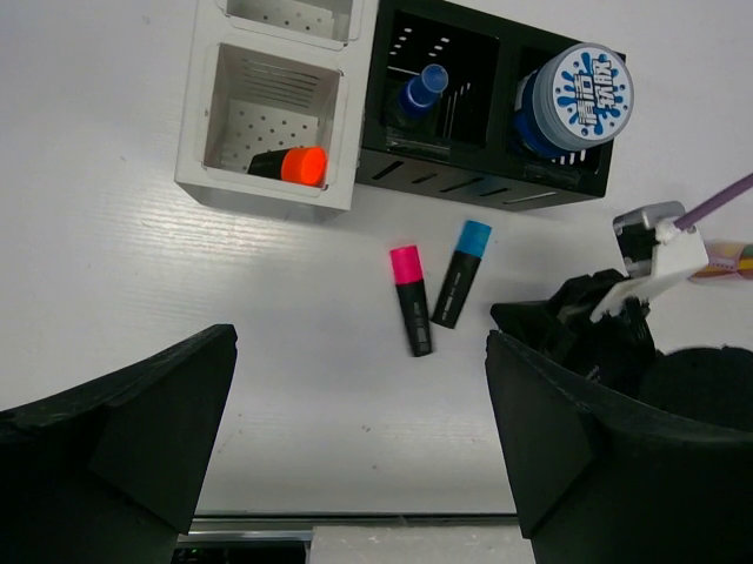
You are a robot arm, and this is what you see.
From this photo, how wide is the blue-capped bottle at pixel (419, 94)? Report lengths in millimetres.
23

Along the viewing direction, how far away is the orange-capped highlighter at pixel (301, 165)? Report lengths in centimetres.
29.0

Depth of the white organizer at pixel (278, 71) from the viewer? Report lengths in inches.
11.8

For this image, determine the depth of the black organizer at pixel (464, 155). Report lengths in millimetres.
312

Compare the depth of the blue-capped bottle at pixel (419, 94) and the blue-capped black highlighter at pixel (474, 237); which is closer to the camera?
blue-capped bottle

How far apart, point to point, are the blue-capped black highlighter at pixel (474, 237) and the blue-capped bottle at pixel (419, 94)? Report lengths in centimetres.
17.9

